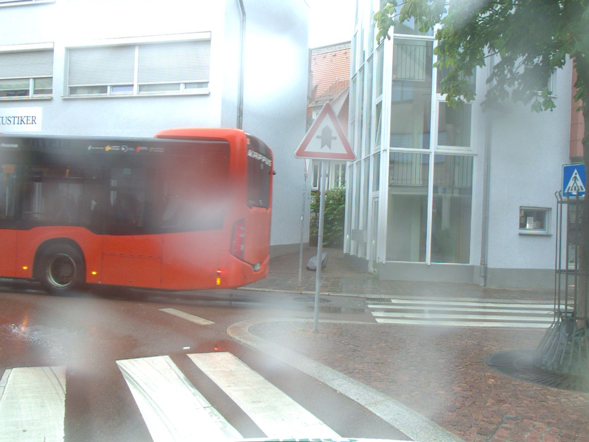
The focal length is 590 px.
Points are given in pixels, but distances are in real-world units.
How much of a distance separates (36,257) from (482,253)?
11207 millimetres

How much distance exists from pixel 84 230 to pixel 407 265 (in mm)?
8988

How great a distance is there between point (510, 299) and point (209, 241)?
7086mm

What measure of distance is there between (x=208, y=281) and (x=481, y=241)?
9.00 metres

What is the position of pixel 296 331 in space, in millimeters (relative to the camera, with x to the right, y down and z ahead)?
(26, 1414, 8000)

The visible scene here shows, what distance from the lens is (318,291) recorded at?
13682mm

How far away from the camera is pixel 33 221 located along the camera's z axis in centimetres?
1084

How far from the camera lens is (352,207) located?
21.2 metres

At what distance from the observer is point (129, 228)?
1218 centimetres

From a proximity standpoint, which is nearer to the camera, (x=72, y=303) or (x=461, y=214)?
(x=72, y=303)

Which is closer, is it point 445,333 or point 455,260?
point 445,333

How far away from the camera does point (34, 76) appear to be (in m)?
17.7

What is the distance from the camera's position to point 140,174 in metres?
12.9

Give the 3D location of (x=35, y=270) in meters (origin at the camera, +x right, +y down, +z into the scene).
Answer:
(-4.74, 0.87, 10.79)

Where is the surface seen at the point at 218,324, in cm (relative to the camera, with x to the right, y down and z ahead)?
(-111, 144, 862)

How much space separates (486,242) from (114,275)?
9.73 metres

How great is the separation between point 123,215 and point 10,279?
240 centimetres

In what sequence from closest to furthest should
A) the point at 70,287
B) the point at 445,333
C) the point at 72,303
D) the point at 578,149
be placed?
the point at 445,333 → the point at 72,303 → the point at 70,287 → the point at 578,149

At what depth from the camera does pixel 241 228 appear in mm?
10090

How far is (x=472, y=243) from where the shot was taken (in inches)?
649

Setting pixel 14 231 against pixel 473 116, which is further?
pixel 473 116

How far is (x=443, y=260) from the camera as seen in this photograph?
739 inches

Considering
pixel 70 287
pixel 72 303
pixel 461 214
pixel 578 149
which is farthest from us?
pixel 461 214
